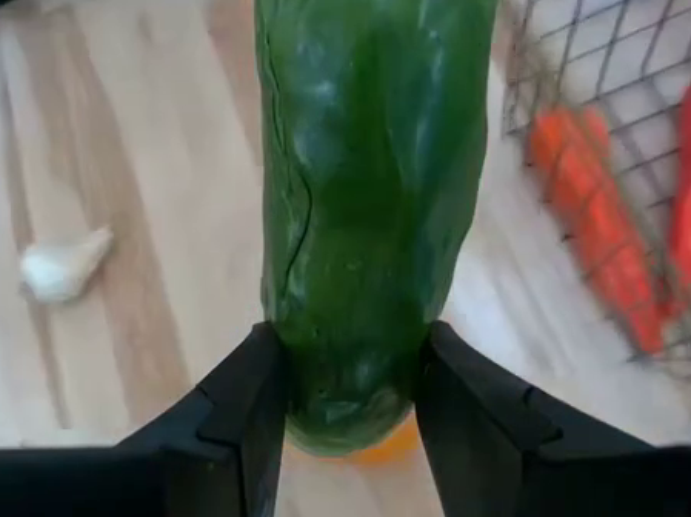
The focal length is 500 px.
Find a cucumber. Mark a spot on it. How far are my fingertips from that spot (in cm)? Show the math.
Where the fingertips would meet: at (346, 346), depth ≈ 10.9 cm
Cucumber: at (371, 197), depth ≈ 7.9 cm
Forward = object depth - fingertip depth = 7.9 - 10.9 = -3.0 cm
Right of the fingertips ≈ 0.1 cm
Down from the fingertips ≈ -2.8 cm
Total distance = sqrt(forward^2 + right^2 + down^2) = sqrt((-3.0)^2 + 0.1^2 + (-2.8)^2) = 4.1 cm
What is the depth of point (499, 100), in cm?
32.9
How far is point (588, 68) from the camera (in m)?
0.323
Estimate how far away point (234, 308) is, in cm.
33.0
